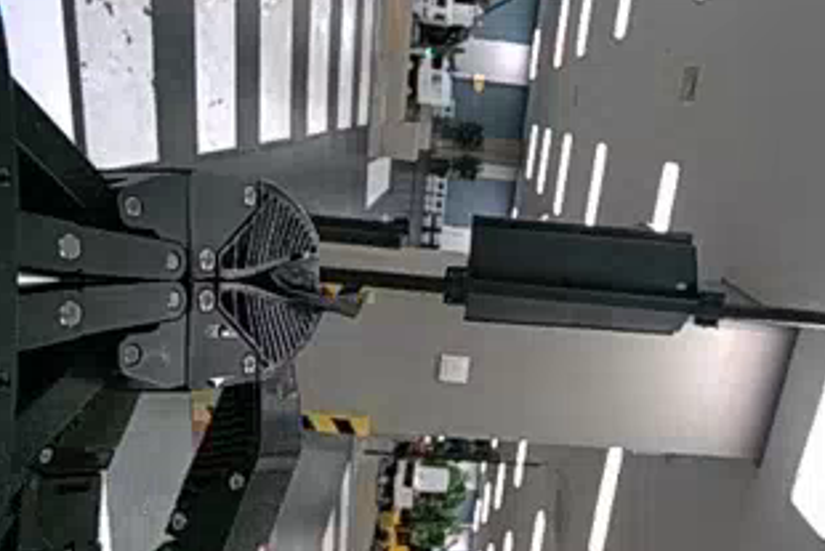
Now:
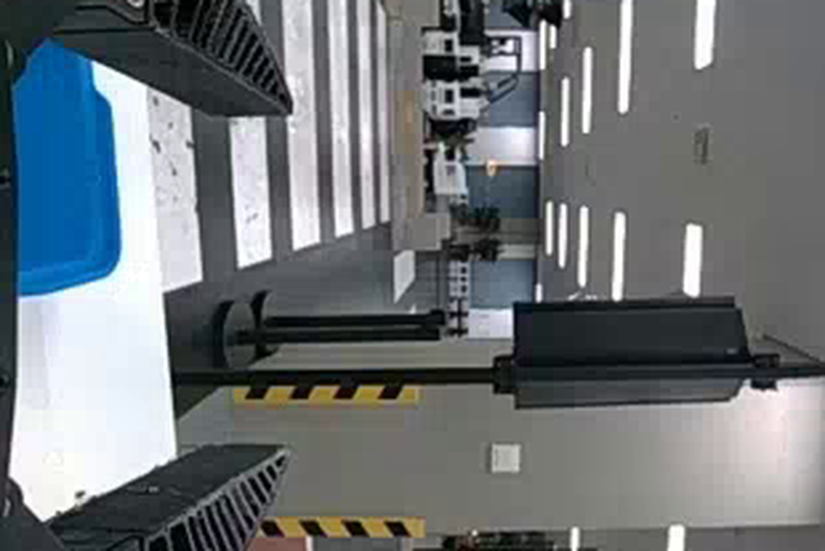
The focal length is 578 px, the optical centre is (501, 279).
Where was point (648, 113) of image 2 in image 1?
[642, 42]
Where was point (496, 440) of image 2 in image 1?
[445, 350]
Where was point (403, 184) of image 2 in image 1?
[383, 86]
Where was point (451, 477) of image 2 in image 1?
[399, 382]
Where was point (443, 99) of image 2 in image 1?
[435, 2]
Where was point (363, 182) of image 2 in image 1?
[341, 79]
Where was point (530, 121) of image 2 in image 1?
[525, 37]
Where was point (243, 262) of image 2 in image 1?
[204, 148]
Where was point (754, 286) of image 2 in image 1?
[720, 229]
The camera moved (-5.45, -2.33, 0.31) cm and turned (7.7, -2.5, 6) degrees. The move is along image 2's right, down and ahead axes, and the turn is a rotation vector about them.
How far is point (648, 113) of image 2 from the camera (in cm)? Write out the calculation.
Same point in image 1: (642, 42)
Lens distortion: small
With the camera's turn undone = (642, 42) rotated by (-7.7, 2.5, -6) degrees = (641, 112)
Shift in x = 641 − 648 = -7 px, too small to triangulate
Depth ≈ 559.6 cm
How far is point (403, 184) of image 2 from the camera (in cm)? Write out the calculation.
Same point in image 1: (383, 86)
Lens distortion: small
With the camera's turn undone = (383, 86) rotated by (-7.7, 2.5, -6) degrees = (398, 182)
Shift in x = 398 − 403 = -5 px, too small to triangulate
Depth ≈ 678.7 cm
